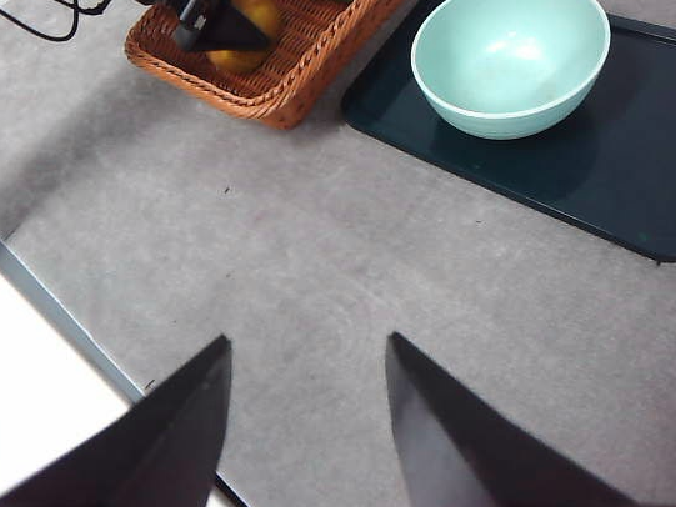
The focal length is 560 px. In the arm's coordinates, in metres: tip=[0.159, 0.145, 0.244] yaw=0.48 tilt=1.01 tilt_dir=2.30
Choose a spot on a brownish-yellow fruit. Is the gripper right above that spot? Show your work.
Brownish-yellow fruit: pixel (261, 10)
Where the gripper would land: (456, 499)
Gap right in the image: about -0.097 m
Gap up in the image: about 0.356 m
Image right, in the arm's axes = (cos(yaw), sin(yaw)) = (cos(0.48), sin(0.48)) = (0.887, 0.462)
Image up, in the arm's axes = (-sin(yaw), cos(yaw)) = (-0.462, 0.887)
Move = gap right * image right + gap up * image up = -0.097 * (0.887, 0.462) + 0.356 * (-0.462, 0.887) = (-0.251, 0.271) m
New position = tip + move = (0.159, 0.145) + (-0.251, 0.271) = (-0.092, 0.416) m
Distance to move = sqrt((-0.251)^2 + 0.271^2) = 0.369 m
Lined up (within 0.02 m)? 0.369 >= 0.02, so no
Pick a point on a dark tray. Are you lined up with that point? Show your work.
Dark tray: pixel (611, 170)
Where the gripper would land: (456, 499)
Gap right in the image: about 0.123 m
Gap up in the image: about 0.182 m
Image right, in the arm's axes = (cos(yaw), sin(yaw)) = (cos(0.48), sin(0.48)) = (0.887, 0.462)
Image up, in the arm's axes = (-sin(yaw), cos(yaw)) = (-0.462, 0.887)
Move = gap right * image right + gap up * image up = 0.123 * (0.887, 0.462) + 0.182 * (-0.462, 0.887) = (0.025, 0.218) m
New position = tip + move = (0.159, 0.145) + (0.025, 0.218) = (0.184, 0.363) m
Distance to move = sqrt(0.025^2 + 0.218^2) = 0.219 m
Lined up (within 0.02 m)? 0.219 >= 0.02, so no
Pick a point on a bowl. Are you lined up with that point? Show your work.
Bowl: pixel (509, 54)
Where the gripper would land: (456, 499)
Gap right in the image: about 0.081 m
Gap up in the image: about 0.288 m
Image right, in the arm's axes = (cos(yaw), sin(yaw)) = (cos(0.48), sin(0.48)) = (0.887, 0.462)
Image up, in the arm's axes = (-sin(yaw), cos(yaw)) = (-0.462, 0.887)
Move = gap right * image right + gap up * image up = 0.081 * (0.887, 0.462) + 0.288 * (-0.462, 0.887) = (-0.061, 0.293) m
New position = tip + move = (0.159, 0.145) + (-0.061, 0.293) = (0.098, 0.438) m
Distance to move = sqrt((-0.061)^2 + 0.293^2) = 0.299 m
Lined up (within 0.02 m)? 0.299 >= 0.02, so no
